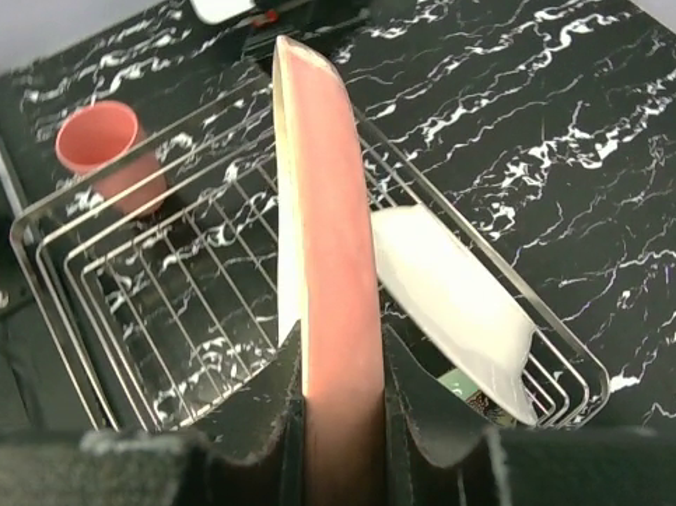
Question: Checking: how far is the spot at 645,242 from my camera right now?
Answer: 20.3 in.

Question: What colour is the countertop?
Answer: Black with white veins

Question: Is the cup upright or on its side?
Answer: Upright

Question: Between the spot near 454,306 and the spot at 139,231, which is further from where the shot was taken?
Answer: The spot at 139,231.

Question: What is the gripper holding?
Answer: It is holding a pink plate-like item, seen nearly edge-on.

